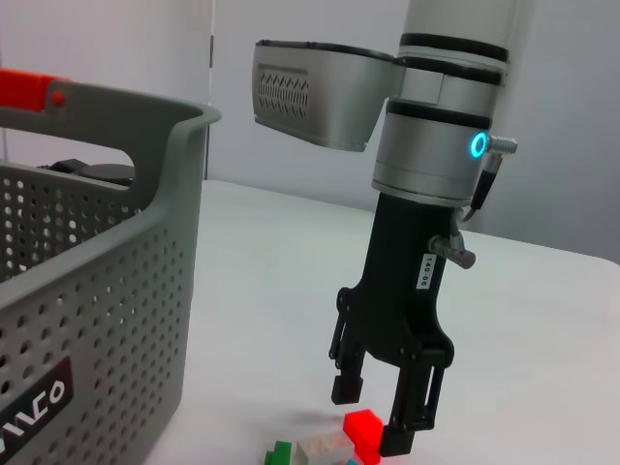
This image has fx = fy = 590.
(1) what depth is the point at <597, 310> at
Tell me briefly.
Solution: The point at <597, 310> sits about 61.3 centimetres away.
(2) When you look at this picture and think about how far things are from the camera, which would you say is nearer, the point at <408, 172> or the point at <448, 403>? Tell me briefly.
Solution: The point at <408, 172>.
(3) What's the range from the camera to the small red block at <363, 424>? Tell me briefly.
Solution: It's about 37.4 centimetres away.
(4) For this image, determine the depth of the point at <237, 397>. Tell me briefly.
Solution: Around 40.7 centimetres.
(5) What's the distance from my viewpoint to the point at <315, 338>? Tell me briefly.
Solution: I'd say 49.4 centimetres.
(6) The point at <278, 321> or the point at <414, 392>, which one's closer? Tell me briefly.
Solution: The closer one is the point at <414, 392>.
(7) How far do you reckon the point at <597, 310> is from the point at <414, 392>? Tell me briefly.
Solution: I'd say 38.8 centimetres.
